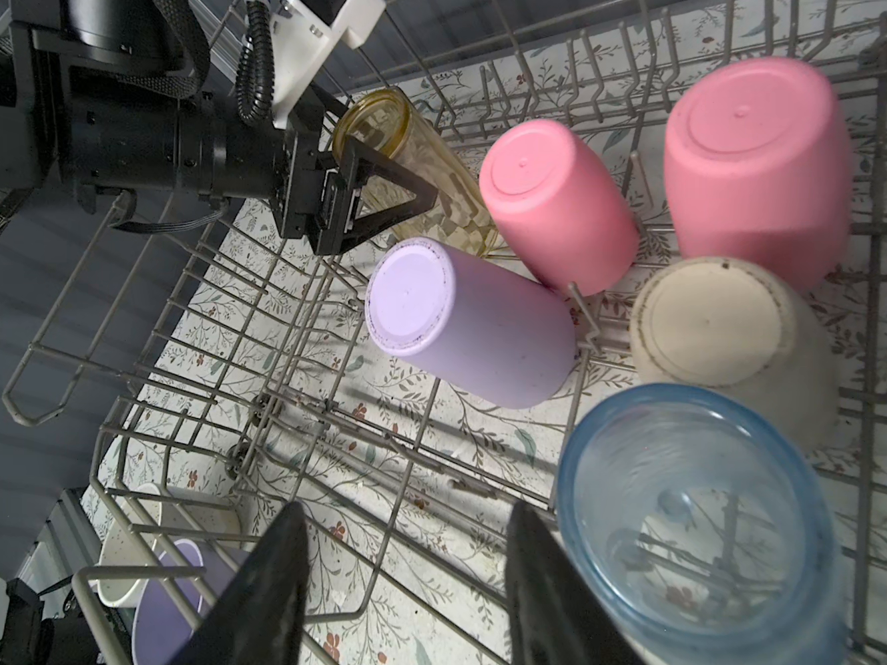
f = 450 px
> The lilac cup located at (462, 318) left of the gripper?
No.
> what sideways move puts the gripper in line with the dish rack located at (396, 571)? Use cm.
0.5 cm left to line up with the dish rack located at (396, 571).
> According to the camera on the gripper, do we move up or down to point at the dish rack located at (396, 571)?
It has to go down to point at the dish rack located at (396, 571).
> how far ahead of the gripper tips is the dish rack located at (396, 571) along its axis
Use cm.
Approximately 14.7 cm.
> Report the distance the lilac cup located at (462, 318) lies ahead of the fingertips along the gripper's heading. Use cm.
Approximately 12.4 cm.
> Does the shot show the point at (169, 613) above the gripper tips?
No.
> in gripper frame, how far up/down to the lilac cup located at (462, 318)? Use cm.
The up/down move of the end effector in its own frame that lines it up with the lilac cup located at (462, 318) is 3.2 cm down.
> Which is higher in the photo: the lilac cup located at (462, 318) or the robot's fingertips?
In the photo, the lilac cup located at (462, 318) appears higher than the robot's fingertips.
